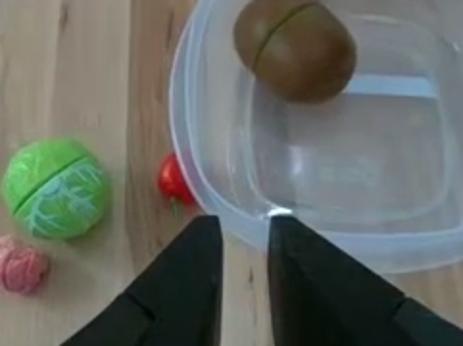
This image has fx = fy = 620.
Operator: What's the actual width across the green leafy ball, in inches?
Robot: 1.8
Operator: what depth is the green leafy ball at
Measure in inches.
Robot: 11.5
